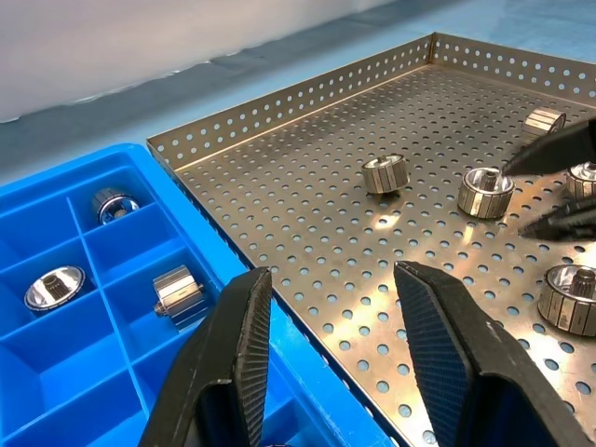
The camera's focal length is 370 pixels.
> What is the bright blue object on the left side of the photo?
It is a plastic tray divided into several compartments.
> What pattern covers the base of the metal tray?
The base of the metal tray is covered with a regular pattern of small round holes.
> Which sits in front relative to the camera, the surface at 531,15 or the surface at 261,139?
The surface at 261,139
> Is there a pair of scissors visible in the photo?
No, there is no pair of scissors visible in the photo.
